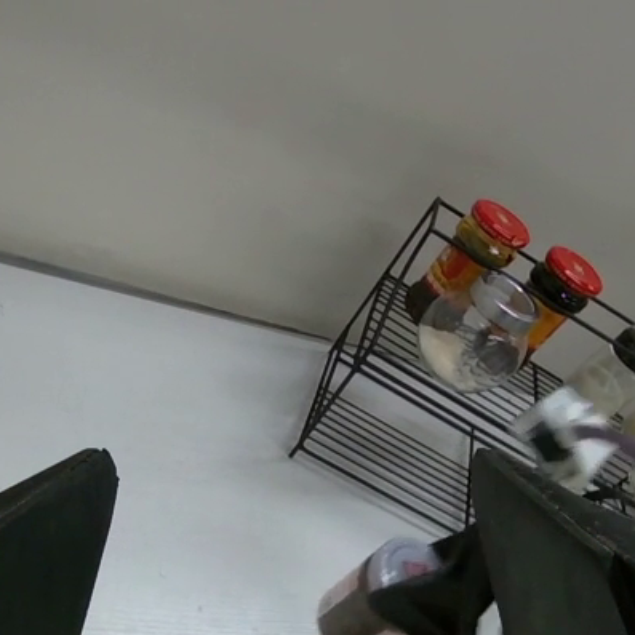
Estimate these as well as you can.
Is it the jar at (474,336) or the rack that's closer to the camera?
The closer one is the jar.
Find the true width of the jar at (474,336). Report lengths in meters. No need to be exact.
0.11 m wide.
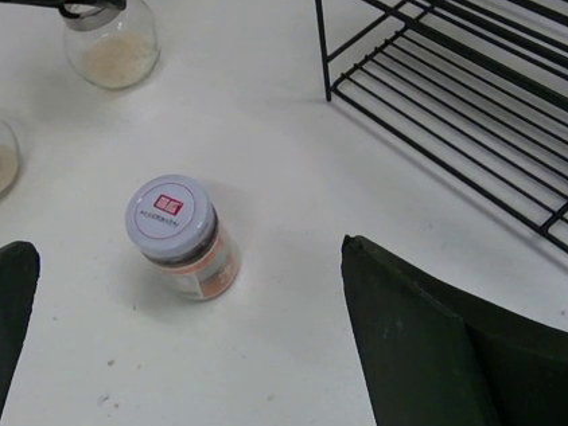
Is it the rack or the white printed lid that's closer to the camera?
The closer one is the white printed lid.
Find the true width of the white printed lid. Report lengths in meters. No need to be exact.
0.06 m wide.
